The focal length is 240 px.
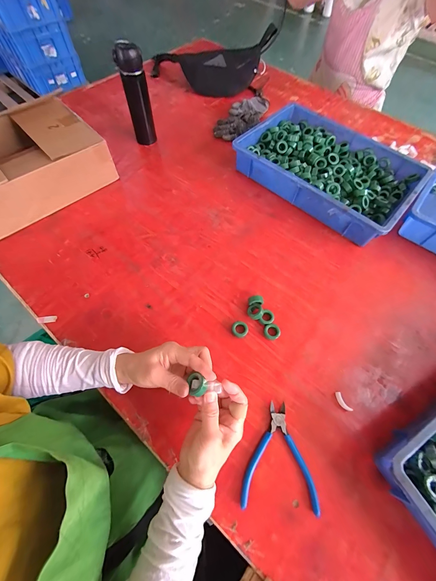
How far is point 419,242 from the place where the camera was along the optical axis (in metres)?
0.568

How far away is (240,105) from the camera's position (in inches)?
31.18

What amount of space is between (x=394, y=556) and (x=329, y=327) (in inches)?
13.03

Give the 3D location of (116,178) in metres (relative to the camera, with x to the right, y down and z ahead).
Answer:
(-0.270, -0.298, 0.637)

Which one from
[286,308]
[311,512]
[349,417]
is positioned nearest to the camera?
[311,512]

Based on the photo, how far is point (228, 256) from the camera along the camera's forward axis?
1.796ft

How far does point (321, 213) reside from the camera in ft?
1.918

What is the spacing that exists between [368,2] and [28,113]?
1.174 metres

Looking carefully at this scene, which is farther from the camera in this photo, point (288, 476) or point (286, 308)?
point (286, 308)

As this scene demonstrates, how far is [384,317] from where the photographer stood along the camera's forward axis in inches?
19.33

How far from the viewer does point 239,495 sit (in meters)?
0.355

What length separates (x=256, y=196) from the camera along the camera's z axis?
0.637m

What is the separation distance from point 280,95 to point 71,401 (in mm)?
1150

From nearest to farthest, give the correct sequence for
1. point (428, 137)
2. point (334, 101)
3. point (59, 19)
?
point (428, 137), point (334, 101), point (59, 19)

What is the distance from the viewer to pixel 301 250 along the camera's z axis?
0.564 m

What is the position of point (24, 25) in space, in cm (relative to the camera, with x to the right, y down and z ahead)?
(-127.8, -174.9, 157.6)

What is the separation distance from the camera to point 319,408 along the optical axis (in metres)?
0.413

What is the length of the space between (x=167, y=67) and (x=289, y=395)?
3.823ft

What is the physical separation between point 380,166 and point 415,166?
0.262 feet

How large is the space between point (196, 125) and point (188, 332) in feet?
2.303

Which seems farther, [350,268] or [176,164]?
[176,164]

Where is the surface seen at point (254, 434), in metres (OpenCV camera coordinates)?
(0.059, 0.236, 0.390)
